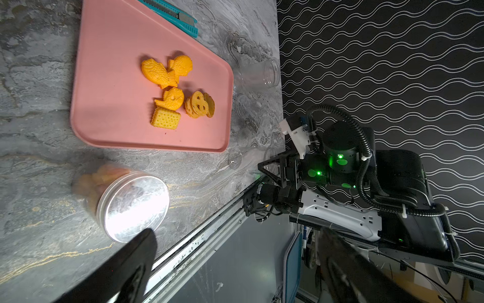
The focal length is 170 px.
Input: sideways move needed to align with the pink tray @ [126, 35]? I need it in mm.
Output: left 173mm
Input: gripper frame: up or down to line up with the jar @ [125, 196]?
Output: down
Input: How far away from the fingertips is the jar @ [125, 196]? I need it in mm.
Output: around 128mm
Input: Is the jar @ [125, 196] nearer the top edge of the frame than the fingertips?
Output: yes
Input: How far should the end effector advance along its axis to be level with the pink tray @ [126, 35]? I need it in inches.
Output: around 9.6in
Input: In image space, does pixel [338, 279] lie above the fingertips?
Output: no
